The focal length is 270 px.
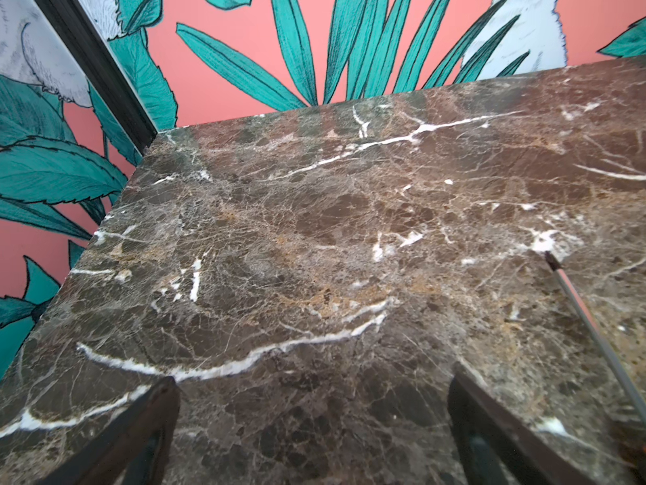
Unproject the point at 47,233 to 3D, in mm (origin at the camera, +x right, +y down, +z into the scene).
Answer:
(-297, -9, 282)

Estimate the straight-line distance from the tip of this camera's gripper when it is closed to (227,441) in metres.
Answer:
0.09

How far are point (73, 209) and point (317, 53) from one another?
354 mm

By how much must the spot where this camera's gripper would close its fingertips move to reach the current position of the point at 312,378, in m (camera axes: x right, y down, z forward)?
(-0.003, 0.028, 0.072)

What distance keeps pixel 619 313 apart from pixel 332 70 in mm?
371

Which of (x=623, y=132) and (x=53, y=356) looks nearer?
(x=53, y=356)

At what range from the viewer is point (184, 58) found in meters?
0.36

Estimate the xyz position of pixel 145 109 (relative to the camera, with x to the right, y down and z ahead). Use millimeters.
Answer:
(-271, -190, 401)

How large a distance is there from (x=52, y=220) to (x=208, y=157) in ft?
0.58

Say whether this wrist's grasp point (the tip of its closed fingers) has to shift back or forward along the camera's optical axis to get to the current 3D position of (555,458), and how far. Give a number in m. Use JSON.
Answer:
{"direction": "back", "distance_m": 0.032}

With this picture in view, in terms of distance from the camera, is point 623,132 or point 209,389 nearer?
point 209,389

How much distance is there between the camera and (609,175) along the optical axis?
229mm

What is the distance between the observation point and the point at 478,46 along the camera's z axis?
14.08 inches

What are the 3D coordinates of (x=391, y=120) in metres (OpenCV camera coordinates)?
(0.080, -0.135, 0.321)

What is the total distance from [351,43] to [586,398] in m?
0.39

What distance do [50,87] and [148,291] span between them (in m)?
0.28

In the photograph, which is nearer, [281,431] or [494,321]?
[281,431]

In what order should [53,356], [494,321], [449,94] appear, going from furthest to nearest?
[449,94], [53,356], [494,321]

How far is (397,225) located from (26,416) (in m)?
0.29

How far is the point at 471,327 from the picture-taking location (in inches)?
6.79

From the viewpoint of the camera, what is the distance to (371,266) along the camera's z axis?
0.21m

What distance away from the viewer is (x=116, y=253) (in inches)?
10.02

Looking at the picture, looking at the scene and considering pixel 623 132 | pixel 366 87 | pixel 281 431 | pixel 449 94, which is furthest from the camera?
pixel 366 87

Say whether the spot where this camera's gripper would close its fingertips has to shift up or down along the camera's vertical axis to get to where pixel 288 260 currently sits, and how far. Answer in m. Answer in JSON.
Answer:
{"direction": "up", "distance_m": 0.035}

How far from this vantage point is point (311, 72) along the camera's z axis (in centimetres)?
37.4

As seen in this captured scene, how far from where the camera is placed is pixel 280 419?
0.16m

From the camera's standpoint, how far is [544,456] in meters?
0.06
